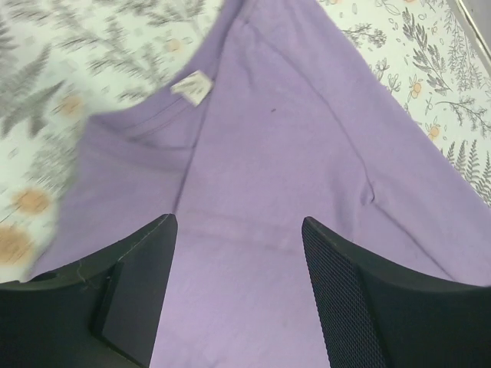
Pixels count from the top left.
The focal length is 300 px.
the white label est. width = 2.4 cm
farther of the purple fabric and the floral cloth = the purple fabric
